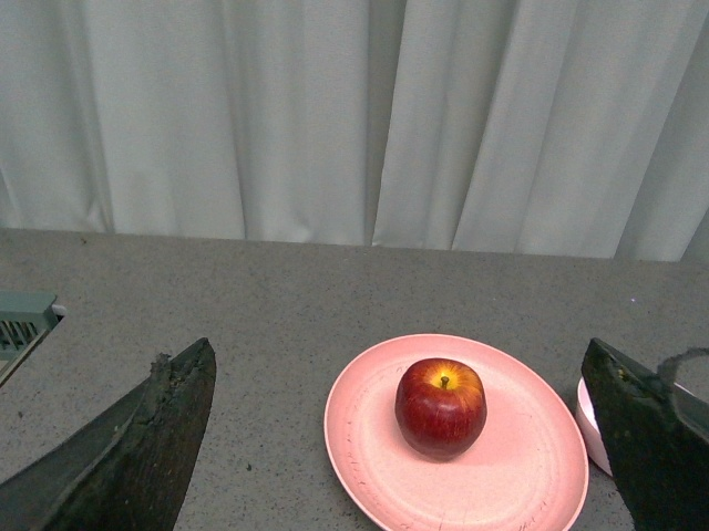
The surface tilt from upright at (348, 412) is 63°.
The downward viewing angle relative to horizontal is 33°.
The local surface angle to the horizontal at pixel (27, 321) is 89°.
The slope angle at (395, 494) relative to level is 3°.
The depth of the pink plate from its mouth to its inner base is 23 mm.
